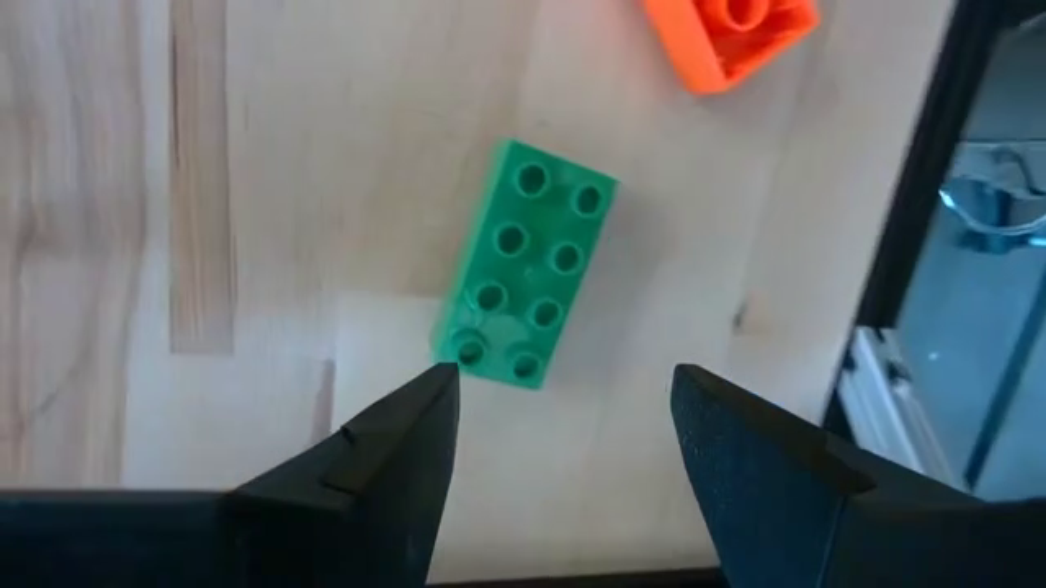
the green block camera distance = 14 cm
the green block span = 6 cm
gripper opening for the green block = 3 cm
